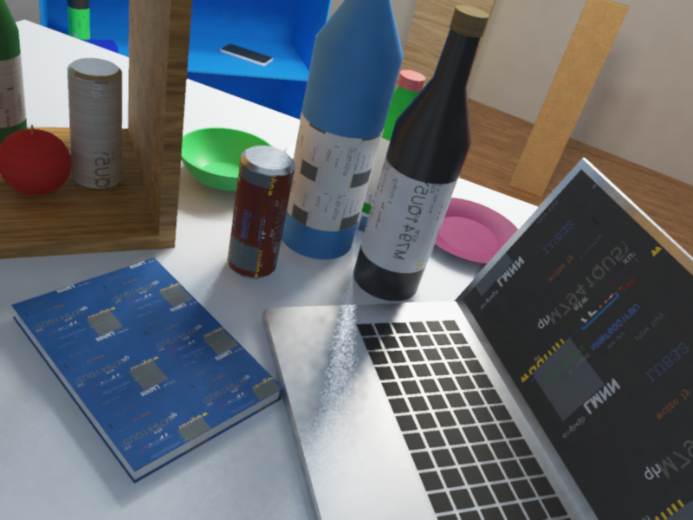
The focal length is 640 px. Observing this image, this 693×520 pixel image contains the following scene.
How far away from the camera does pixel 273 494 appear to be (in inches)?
19.16

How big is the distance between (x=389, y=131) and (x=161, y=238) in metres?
0.290

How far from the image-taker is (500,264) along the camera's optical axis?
669mm

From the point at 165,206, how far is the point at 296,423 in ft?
0.882

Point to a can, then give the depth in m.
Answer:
[95,122], 0.663 m

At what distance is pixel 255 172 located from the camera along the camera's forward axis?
601 mm

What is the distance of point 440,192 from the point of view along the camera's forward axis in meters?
0.623

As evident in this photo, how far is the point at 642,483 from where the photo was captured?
488mm

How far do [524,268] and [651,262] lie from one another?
0.131m

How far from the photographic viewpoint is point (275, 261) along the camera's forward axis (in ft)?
2.232

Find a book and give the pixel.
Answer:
(145, 364)

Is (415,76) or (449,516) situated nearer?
(449,516)

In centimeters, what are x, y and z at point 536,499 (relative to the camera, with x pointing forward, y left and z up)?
(52.0, -15.4, -19.3)

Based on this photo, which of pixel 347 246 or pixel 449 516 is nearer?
pixel 449 516

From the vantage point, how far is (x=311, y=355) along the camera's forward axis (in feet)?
1.946

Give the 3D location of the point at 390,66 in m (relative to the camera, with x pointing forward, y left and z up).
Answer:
(0.610, -0.041, 0.183)

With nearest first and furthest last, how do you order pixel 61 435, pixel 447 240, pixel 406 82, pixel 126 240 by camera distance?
pixel 61 435
pixel 126 240
pixel 406 82
pixel 447 240

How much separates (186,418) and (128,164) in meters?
0.383

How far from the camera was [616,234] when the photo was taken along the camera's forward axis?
0.571m

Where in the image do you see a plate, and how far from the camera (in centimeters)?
(474, 230), 84.8 centimeters
